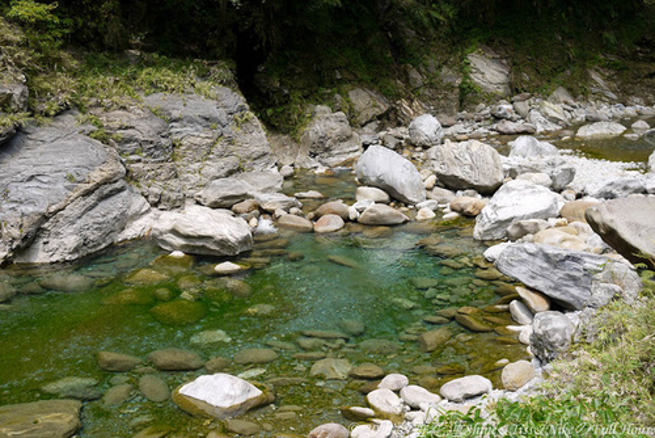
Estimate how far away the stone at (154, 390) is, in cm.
375.2
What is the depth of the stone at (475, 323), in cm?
455.5
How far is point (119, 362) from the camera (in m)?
4.090
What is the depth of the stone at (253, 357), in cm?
420.3
